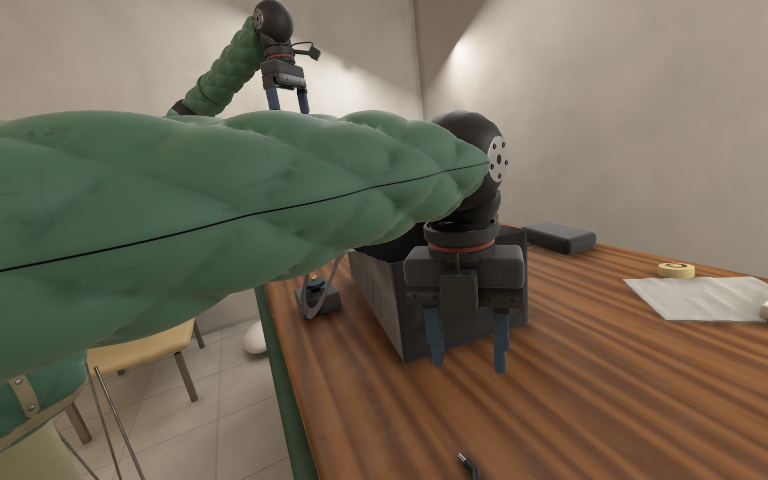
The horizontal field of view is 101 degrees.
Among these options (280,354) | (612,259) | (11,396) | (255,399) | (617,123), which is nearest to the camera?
(11,396)

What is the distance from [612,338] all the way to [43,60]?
9.144ft

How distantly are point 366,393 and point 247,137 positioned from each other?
1.836 feet

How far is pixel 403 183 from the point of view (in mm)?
179

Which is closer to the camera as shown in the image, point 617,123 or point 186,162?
point 186,162

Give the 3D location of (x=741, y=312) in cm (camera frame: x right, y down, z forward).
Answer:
(73.8, 15.0, 65.5)

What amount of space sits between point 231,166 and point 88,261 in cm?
5.1

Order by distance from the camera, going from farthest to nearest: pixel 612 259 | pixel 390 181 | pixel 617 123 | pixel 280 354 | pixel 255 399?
pixel 255 399, pixel 617 123, pixel 612 259, pixel 280 354, pixel 390 181

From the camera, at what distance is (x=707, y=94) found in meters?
1.148

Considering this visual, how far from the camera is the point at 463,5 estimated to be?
6.751 feet

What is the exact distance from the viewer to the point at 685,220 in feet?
4.241

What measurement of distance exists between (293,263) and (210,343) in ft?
8.186

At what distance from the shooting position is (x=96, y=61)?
5.902 feet

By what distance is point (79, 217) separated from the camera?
90 millimetres

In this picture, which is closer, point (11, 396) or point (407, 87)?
point (11, 396)

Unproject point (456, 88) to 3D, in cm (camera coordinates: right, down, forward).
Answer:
(52.5, -109.8, 230.0)

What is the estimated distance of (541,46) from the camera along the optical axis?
5.438ft

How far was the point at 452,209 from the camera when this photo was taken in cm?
24.8

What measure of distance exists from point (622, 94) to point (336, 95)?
1791 mm

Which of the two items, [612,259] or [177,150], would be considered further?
[612,259]

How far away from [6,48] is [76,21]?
0.353m

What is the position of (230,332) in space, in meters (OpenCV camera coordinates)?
(-1.131, 0.682, 2.338)

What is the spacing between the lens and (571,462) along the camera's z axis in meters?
0.419
